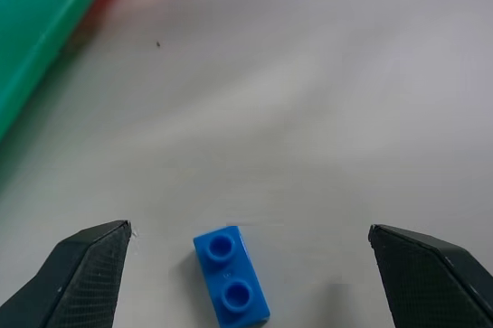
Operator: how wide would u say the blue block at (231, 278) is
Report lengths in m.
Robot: About 0.017 meters
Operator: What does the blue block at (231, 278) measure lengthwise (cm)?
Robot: About 3.5 centimeters
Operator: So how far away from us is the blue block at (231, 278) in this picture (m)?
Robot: About 0.122 meters
